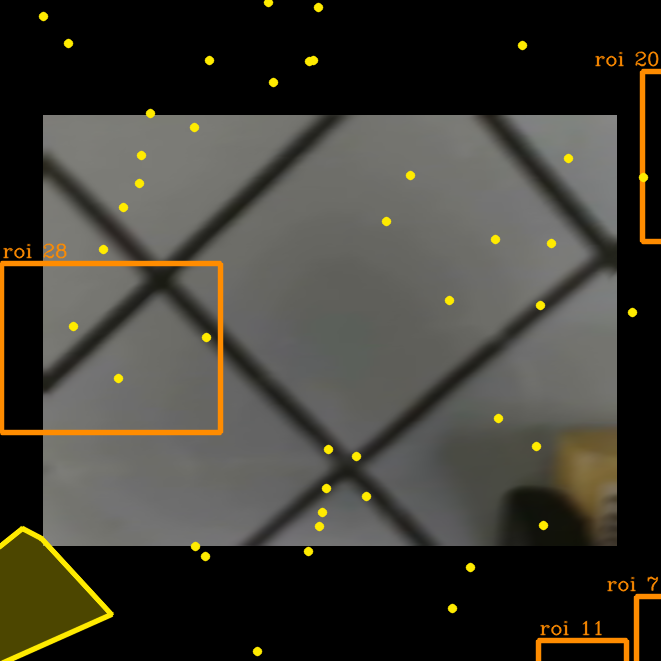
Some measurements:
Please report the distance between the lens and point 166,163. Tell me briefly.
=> Estimated at 13.1 cm.
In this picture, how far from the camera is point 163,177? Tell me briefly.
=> Roughly 13.2 cm.
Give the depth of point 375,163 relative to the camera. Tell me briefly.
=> The depth is 12.9 cm.
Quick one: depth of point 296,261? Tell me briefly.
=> I'd estimate 13.5 cm.
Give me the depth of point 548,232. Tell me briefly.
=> About 13.0 cm.
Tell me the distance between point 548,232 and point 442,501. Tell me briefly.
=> Looks like 4.8 cm.
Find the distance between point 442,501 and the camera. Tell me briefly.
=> I'd estimate 14.2 cm.
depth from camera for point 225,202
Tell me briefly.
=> I'd say 13.1 cm.
